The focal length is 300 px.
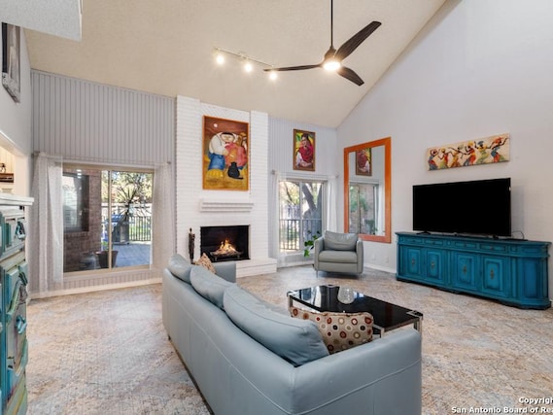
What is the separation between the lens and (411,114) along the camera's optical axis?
561cm

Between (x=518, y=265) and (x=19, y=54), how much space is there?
6696mm

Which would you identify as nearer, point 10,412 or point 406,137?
point 10,412

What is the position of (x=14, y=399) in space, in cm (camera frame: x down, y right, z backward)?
(88, -120, -135)

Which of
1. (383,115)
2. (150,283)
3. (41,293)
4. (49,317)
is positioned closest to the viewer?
(49,317)

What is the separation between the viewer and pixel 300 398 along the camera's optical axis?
45.6 inches

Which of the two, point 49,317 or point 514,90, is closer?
point 49,317

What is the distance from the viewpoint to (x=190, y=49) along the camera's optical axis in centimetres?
459

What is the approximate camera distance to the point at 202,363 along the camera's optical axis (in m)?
1.84

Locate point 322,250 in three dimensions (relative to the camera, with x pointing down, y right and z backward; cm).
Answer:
(82, 88, -580)

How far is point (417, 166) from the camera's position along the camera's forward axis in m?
5.55

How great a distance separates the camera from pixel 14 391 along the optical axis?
135 cm

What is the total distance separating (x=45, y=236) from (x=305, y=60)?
4.95 m

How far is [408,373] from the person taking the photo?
61.2 inches

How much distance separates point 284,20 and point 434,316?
15.0ft

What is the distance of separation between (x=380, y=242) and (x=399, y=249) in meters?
0.81

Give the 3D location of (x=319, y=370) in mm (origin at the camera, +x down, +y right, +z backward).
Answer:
(671, 175, -1236)

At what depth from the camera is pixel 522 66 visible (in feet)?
13.8

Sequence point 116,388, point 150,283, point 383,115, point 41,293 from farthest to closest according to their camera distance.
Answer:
point 383,115, point 150,283, point 41,293, point 116,388

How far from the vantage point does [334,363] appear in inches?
50.9

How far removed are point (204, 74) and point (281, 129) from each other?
2088 mm

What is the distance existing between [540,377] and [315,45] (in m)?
5.02

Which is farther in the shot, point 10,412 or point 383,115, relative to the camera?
point 383,115
